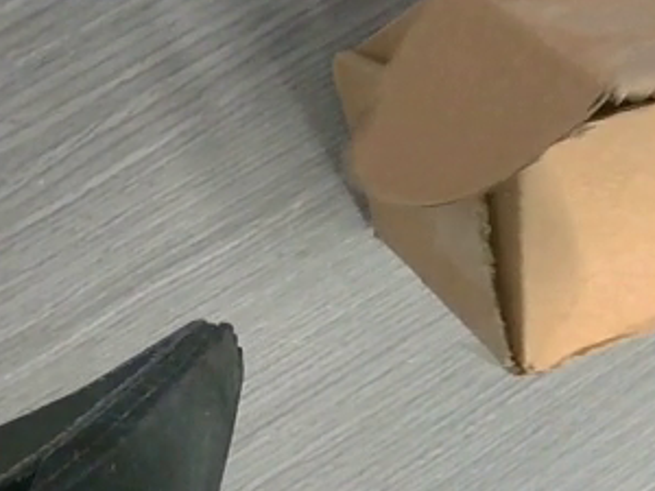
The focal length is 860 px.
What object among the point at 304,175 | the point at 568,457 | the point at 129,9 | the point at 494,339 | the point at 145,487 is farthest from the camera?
the point at 568,457

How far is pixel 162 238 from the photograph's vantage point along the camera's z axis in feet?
0.881

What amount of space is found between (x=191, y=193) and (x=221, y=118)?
0.079ft

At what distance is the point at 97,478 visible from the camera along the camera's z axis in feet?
0.328

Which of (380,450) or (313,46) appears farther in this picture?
(380,450)

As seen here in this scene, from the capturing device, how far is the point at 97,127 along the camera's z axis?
0.837 ft

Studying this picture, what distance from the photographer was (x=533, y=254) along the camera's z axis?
0.562ft

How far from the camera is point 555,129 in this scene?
0.127 m

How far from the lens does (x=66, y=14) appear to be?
0.245 m

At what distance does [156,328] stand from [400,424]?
9.1 cm

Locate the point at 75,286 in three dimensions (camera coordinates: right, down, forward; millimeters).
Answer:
(-73, 12, 268)

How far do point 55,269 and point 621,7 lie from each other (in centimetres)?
18.5

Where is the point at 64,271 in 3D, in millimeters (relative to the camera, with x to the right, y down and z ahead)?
(-75, 8, 266)

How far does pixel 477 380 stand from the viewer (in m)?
0.307

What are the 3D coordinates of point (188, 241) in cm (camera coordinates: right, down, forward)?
(-4.1, -0.1, 27.0)

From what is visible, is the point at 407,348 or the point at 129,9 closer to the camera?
the point at 129,9

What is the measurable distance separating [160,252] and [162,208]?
0.014 metres

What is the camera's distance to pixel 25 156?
0.254m

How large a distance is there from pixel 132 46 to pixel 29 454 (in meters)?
0.176

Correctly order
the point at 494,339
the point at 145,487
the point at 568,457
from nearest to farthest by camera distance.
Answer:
the point at 145,487
the point at 494,339
the point at 568,457

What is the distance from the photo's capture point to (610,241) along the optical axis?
176mm

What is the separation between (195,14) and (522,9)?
13.1 centimetres

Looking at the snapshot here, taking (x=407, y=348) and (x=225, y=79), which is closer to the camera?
(x=225, y=79)
